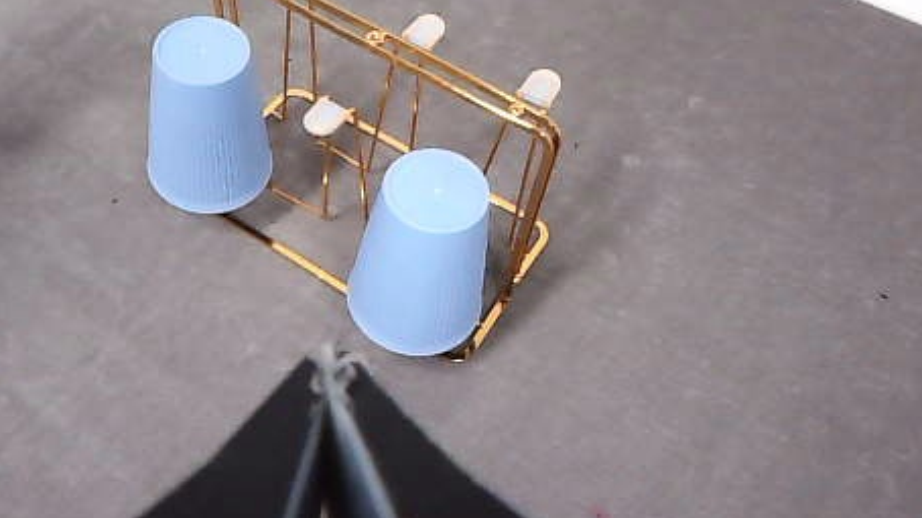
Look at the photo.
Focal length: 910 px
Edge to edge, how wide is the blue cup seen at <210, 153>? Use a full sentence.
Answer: From the image, the width of the blue cup seen at <210, 153> is estimated at 6.4cm.
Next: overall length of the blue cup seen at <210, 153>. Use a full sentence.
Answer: Physically, the blue cup seen at <210, 153> is about 12.3cm in length.
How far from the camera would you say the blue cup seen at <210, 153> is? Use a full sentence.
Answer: The z-distance from the camera to the blue cup seen at <210, 153> is 54.1cm.
